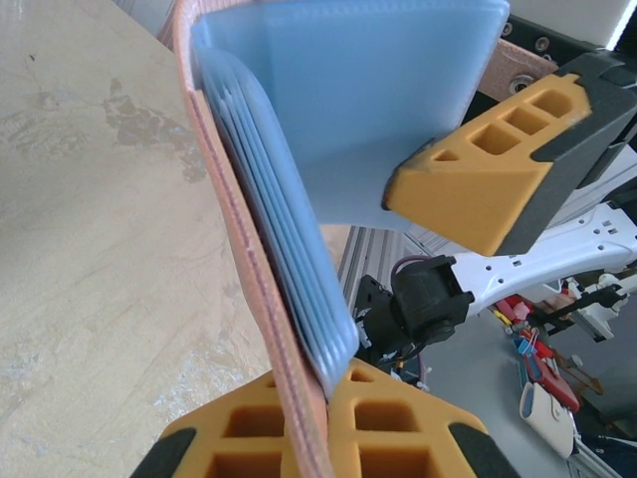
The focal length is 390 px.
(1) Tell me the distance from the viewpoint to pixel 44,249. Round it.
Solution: ~0.33 m
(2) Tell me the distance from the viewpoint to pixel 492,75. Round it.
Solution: ~0.16 m
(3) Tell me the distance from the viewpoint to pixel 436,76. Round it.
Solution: ~0.10 m
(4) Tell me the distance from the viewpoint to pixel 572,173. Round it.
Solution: ~0.11 m
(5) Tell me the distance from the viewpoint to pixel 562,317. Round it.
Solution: ~0.95 m
